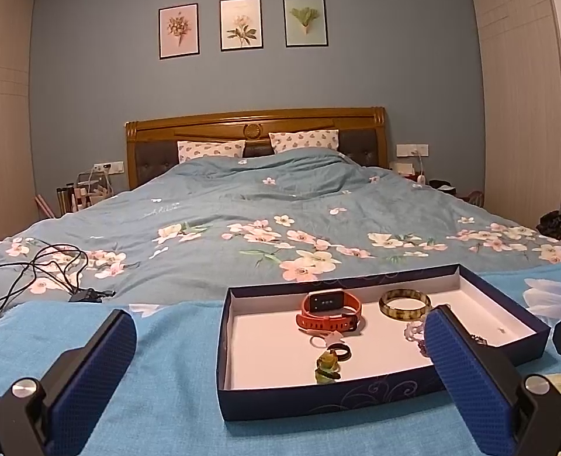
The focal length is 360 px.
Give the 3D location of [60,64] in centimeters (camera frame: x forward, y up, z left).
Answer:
(221.8, 125.3, 172.9)

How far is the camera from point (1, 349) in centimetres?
29.2

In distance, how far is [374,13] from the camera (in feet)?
7.15

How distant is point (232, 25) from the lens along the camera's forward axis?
2197mm

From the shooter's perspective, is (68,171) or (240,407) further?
(68,171)

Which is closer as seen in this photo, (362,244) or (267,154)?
(362,244)

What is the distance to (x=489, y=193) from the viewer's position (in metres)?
2.45

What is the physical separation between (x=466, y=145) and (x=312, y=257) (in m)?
2.28

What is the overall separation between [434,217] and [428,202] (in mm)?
202

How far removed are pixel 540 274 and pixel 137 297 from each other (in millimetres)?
655

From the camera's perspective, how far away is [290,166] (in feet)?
6.64

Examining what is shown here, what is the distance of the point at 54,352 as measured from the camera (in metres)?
0.31

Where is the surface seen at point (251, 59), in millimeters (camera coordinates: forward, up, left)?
(2265, 1143, 198)

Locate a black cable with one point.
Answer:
[7,283]

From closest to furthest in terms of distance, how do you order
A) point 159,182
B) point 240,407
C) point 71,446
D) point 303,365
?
point 71,446, point 240,407, point 303,365, point 159,182

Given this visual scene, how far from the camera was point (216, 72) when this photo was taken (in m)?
2.28

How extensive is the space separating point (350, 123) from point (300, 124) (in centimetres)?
33.8

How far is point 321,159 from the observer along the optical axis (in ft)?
6.72
